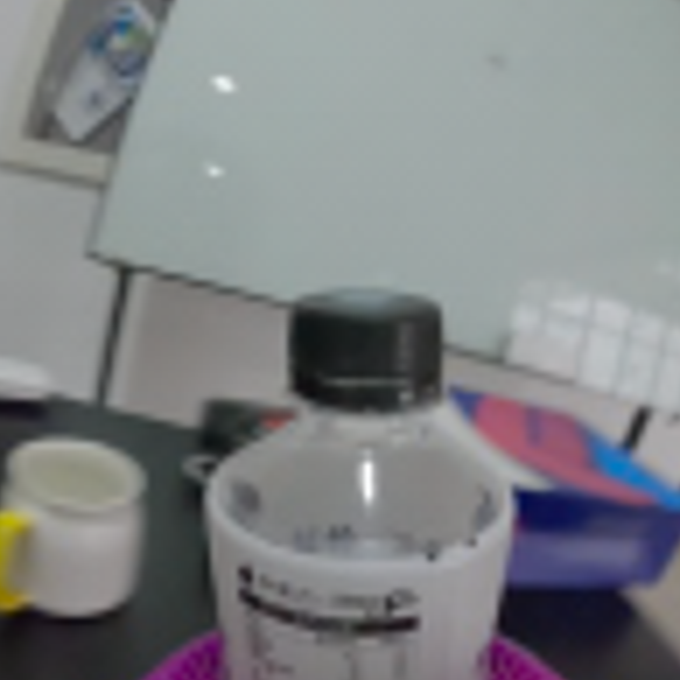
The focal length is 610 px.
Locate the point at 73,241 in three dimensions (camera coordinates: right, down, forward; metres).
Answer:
(-0.597, -0.229, 1.279)

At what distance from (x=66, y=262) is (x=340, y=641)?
136.4cm

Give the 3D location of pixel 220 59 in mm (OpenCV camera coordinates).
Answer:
(-185, -439, 872)

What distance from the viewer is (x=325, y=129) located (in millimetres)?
923

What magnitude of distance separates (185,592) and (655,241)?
1068mm

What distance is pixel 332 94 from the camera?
917 millimetres

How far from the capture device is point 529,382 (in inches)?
60.46

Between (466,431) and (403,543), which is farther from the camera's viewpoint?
(466,431)

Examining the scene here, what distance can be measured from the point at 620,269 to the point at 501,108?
0.376m

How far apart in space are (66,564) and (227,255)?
0.662m

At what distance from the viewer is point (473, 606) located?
0.099 meters

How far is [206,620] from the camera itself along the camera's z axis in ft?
1.222

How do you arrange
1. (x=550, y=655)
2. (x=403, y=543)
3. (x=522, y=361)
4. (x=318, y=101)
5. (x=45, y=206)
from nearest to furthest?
1. (x=403, y=543)
2. (x=550, y=655)
3. (x=318, y=101)
4. (x=522, y=361)
5. (x=45, y=206)

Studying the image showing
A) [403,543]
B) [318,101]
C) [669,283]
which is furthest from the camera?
[669,283]

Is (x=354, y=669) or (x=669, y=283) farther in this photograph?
(x=669, y=283)

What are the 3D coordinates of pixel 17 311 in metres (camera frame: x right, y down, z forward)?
(-0.750, -0.078, 1.290)

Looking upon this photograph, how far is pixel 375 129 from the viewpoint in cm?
93.9

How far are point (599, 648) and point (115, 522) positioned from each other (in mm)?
420

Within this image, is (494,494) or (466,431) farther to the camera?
(466,431)

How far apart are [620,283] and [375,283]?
485 millimetres

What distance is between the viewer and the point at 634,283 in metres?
1.084

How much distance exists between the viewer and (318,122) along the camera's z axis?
91.9 centimetres

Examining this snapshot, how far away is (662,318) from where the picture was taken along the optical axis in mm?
1111
